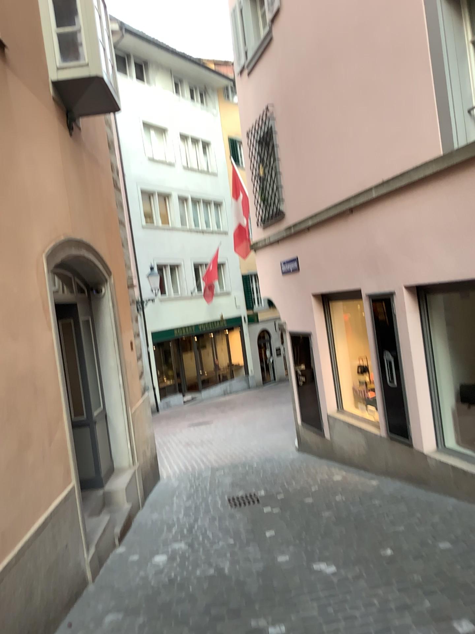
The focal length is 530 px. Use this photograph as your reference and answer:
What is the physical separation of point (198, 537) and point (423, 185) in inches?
152

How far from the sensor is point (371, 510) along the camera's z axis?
16.4 ft

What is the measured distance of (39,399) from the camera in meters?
3.67

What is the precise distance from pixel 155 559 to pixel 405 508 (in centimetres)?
230

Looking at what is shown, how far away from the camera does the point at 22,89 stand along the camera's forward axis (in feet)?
13.4

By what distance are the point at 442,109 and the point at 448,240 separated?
1.11 meters

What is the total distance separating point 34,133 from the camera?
424cm

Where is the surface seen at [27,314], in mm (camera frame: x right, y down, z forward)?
(-1466, -4, 3660)

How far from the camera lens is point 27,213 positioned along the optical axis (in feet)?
12.8

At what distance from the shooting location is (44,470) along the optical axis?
11.9 feet

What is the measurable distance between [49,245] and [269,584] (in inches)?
125

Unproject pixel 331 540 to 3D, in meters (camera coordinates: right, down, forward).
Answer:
(0.79, 1.91, 4.48)

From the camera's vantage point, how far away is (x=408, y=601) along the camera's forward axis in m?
3.24

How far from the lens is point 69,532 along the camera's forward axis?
156 inches

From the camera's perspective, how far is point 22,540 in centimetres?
305

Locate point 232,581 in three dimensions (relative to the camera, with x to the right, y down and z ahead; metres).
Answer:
(-0.04, 1.99, 3.93)
